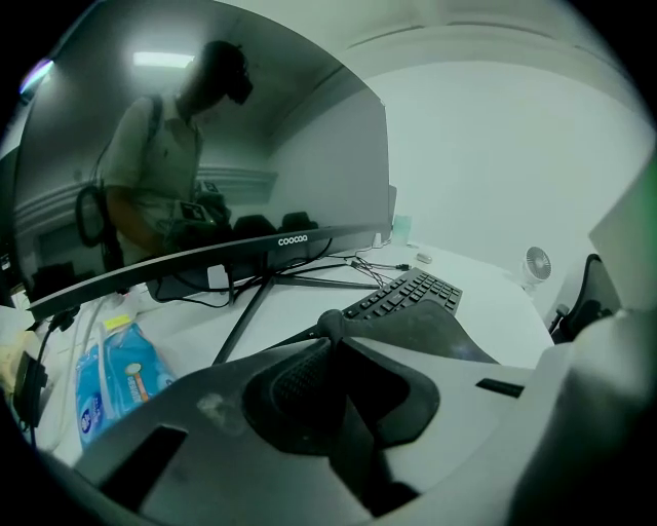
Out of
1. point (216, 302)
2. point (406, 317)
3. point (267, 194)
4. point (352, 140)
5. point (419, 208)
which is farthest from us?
point (419, 208)

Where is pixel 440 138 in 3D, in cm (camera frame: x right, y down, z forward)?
(52.5, -59.5, 53.3)

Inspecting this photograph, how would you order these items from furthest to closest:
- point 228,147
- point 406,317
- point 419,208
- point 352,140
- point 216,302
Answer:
point 419,208, point 352,140, point 216,302, point 406,317, point 228,147

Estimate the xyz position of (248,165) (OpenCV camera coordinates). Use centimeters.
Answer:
(-8.3, -9.7, 13.2)

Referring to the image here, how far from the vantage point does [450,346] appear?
14.9cm

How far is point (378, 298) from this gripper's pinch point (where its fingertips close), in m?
0.130

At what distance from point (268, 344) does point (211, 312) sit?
0.109 metres

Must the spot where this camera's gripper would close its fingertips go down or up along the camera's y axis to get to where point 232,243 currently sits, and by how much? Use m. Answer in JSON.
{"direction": "up", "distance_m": 0.071}

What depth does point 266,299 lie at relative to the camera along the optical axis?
0.766ft

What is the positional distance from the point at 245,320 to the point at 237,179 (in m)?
0.164

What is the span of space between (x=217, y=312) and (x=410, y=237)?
866mm

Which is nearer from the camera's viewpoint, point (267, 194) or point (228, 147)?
point (228, 147)

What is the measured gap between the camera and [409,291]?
255 mm

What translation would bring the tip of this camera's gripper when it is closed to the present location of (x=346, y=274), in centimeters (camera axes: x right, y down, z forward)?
(2.7, -2.3, 24.6)

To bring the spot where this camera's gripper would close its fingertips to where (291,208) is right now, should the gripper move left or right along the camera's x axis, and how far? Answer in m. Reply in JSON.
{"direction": "left", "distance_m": 0.057}

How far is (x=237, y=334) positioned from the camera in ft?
0.519

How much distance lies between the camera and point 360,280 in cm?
33.1

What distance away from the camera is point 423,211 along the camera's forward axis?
70.3 centimetres

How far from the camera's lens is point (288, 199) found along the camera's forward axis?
17.6 cm

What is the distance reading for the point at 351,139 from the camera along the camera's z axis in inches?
9.26

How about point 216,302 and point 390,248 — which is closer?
point 216,302

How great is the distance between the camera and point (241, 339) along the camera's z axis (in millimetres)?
159

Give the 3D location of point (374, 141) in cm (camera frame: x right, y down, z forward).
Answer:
(9.5, -26.9, 28.8)

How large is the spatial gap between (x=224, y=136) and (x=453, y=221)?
0.851 m

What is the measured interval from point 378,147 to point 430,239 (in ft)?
1.934

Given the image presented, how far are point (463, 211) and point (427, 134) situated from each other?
424 millimetres

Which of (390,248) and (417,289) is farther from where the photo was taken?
(390,248)
